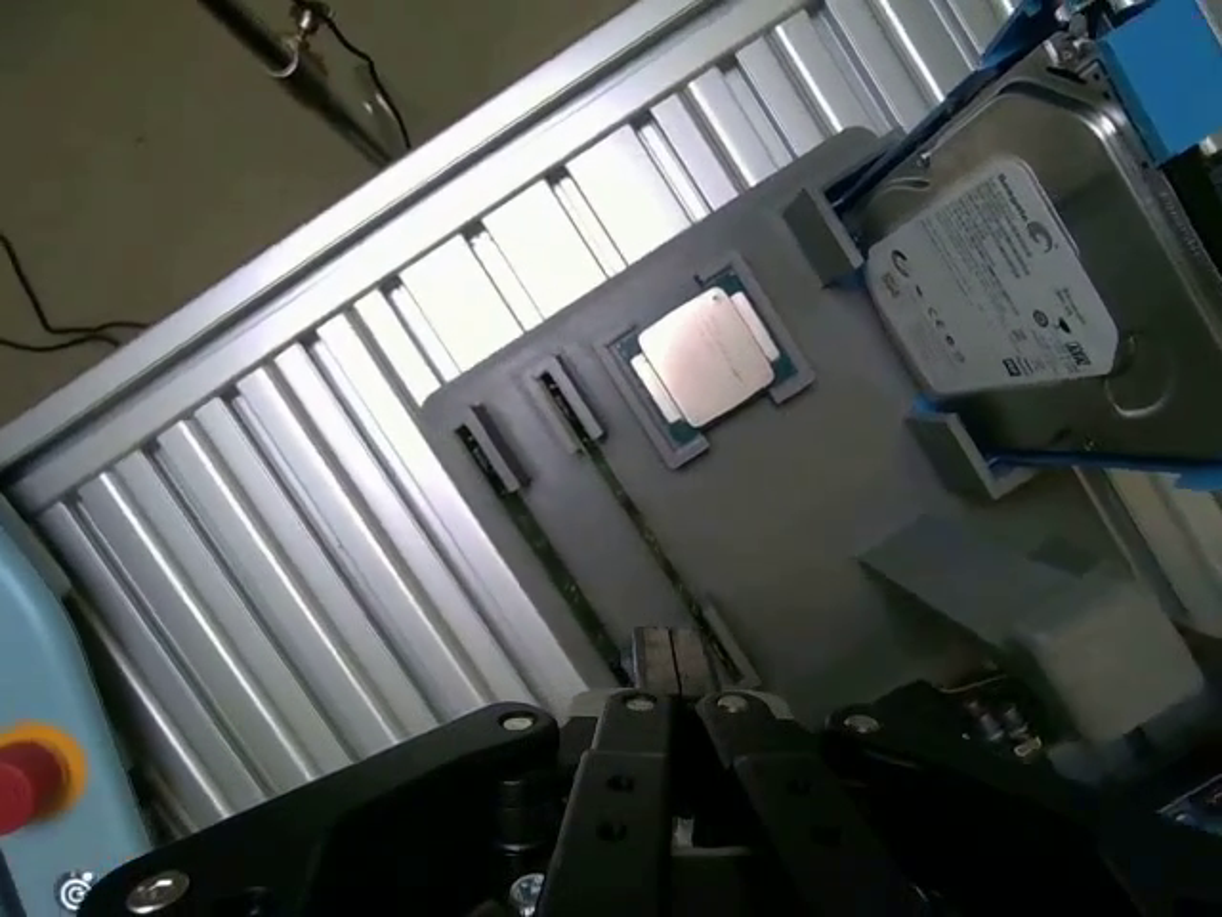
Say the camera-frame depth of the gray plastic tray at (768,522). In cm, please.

30 cm.

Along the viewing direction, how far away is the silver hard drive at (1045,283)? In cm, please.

19 cm.

